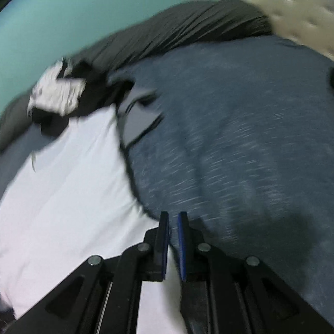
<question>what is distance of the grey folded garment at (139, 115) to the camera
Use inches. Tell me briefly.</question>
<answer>From the viewpoint of this photo, the grey folded garment at (139, 115) is 9.6 in away.</answer>
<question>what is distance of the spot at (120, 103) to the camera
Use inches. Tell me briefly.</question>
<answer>From the viewpoint of this photo, the spot at (120, 103) is 11.3 in away.</answer>
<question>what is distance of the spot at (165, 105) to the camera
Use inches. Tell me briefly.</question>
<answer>From the viewpoint of this photo, the spot at (165, 105) is 10.1 in away.</answer>
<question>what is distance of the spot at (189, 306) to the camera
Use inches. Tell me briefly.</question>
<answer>From the viewpoint of this photo, the spot at (189, 306) is 3.6 in away.</answer>
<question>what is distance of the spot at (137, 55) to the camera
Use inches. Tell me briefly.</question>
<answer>From the viewpoint of this photo, the spot at (137, 55) is 18.9 in away.</answer>
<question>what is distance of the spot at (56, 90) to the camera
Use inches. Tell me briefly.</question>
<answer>From the viewpoint of this photo, the spot at (56, 90) is 16.1 in away.</answer>
